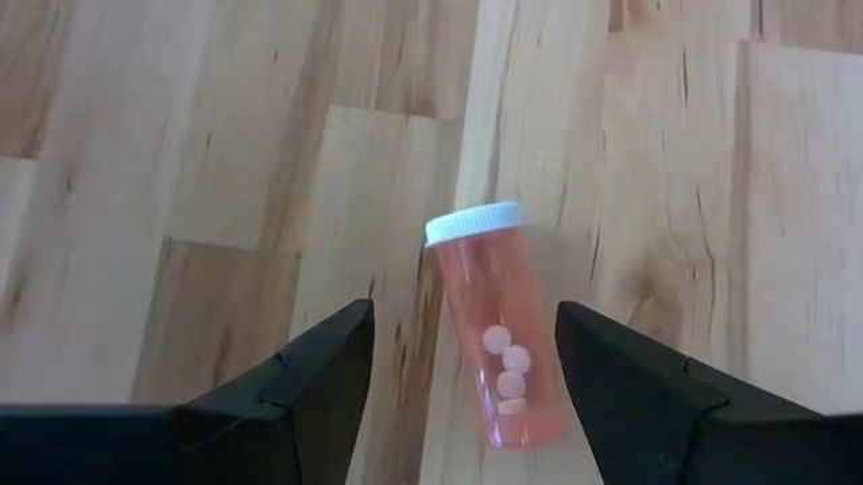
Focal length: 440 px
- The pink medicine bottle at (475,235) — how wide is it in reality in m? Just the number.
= 0.026
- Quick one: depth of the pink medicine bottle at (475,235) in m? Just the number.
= 0.122
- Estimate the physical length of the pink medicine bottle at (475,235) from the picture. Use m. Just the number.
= 0.071
